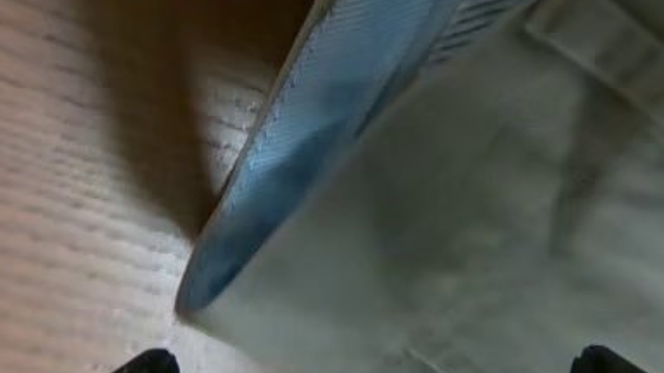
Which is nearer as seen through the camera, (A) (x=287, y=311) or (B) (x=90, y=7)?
(B) (x=90, y=7)

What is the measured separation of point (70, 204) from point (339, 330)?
0.060 metres

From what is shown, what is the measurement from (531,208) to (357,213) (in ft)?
0.115

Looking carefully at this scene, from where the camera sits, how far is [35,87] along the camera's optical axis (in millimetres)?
96

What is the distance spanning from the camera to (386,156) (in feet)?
0.343

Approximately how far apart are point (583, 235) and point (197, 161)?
0.078 meters

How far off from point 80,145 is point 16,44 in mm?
19

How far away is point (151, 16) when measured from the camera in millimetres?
91

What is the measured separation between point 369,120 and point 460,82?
18 millimetres

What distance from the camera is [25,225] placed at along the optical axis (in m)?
0.110

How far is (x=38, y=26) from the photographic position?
91 millimetres

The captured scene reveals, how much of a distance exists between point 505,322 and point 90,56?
0.099 metres

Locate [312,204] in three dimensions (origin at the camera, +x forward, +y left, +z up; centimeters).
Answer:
(10.8, 0.4, -0.3)

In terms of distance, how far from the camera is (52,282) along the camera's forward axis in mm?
117

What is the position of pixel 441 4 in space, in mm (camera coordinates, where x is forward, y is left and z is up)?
(90, -18, 30)

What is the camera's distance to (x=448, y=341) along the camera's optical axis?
0.127 m

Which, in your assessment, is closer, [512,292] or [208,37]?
[208,37]

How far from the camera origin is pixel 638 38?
92mm

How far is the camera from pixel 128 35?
0.303 feet

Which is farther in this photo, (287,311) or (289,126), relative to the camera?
(287,311)

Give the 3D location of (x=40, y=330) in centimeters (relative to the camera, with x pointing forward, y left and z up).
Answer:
(12.4, 6.1, -3.0)
